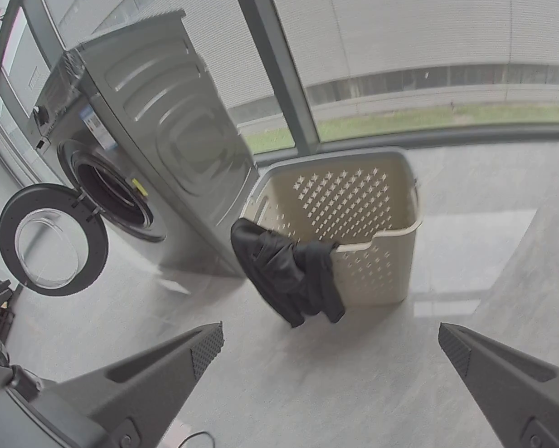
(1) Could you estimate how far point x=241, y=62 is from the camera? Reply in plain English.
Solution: Close to 925 mm.
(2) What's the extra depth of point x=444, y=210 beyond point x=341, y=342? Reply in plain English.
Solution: 101 mm, approximately.
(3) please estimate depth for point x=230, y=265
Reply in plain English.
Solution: About 795 mm.
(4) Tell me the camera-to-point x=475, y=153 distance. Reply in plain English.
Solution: Around 779 mm.
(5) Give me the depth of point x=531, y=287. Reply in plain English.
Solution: About 406 mm.
